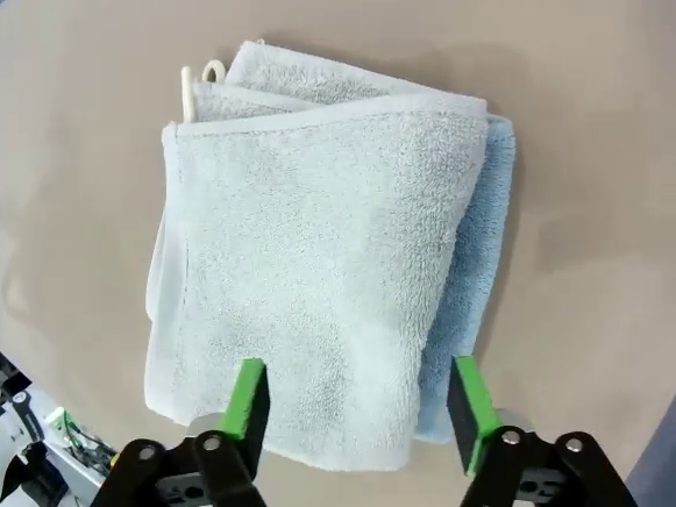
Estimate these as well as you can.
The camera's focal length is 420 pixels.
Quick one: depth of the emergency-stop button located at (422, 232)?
I don't see an emergency-stop button.
Can the camera see the pale grey-blue towel right now?
yes
